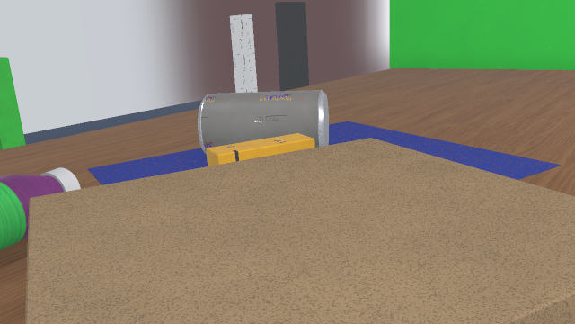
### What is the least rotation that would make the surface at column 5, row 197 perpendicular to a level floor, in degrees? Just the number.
40

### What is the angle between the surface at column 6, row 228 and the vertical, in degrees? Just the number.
8

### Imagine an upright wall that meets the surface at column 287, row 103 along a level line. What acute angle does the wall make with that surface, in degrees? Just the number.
50

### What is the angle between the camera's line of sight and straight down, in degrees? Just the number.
75

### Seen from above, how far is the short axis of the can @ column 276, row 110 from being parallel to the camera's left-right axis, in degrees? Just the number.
80

